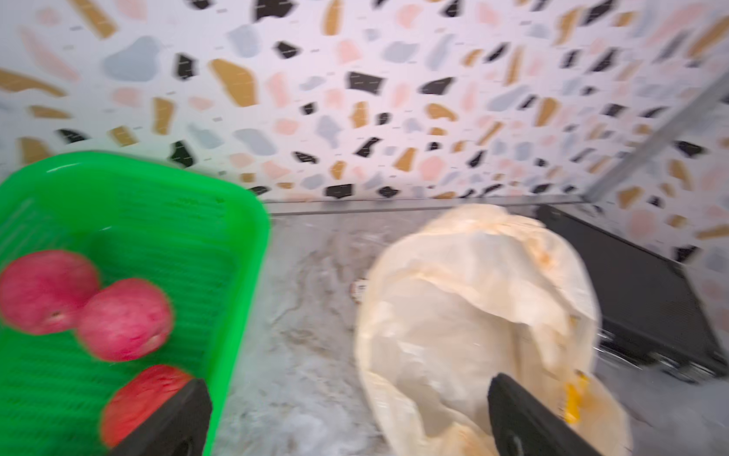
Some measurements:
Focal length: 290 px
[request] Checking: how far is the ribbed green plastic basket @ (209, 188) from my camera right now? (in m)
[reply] 0.334 m.
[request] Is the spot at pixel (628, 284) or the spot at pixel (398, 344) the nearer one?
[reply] The spot at pixel (398, 344).
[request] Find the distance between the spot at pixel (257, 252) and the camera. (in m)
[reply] 0.310 m.
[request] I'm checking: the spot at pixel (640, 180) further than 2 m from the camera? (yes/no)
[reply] No.
